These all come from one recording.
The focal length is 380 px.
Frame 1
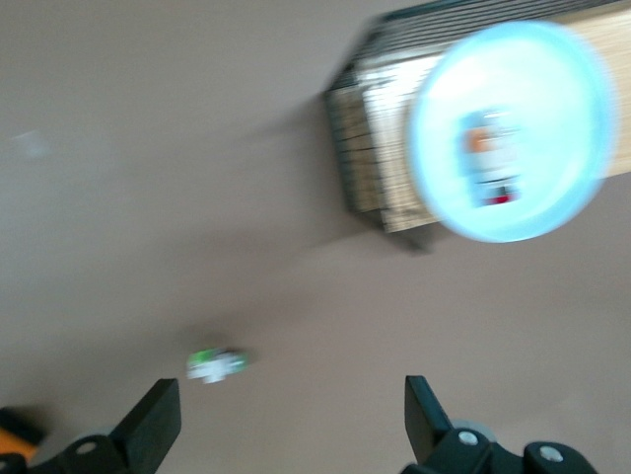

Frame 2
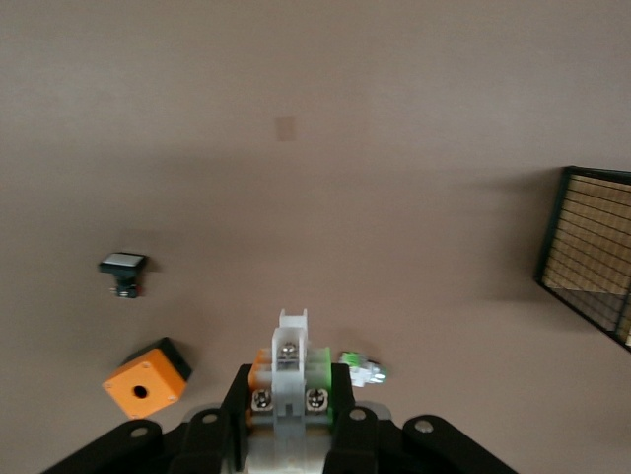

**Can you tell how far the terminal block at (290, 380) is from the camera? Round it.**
5 in.

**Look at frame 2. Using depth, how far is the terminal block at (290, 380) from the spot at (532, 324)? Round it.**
20 in.

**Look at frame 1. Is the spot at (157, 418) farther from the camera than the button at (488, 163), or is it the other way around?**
The button at (488, 163).

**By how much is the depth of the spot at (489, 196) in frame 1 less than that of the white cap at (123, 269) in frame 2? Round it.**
7 in.

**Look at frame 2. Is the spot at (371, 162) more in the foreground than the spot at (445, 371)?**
Yes.

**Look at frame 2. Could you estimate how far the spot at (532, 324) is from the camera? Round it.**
21 in.

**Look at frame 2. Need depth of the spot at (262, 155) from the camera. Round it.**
19 in.

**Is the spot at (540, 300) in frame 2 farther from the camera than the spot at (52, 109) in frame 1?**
Yes.

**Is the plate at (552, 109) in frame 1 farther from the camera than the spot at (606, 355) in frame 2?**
No.

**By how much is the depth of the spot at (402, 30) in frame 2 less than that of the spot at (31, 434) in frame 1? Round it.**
3 in.

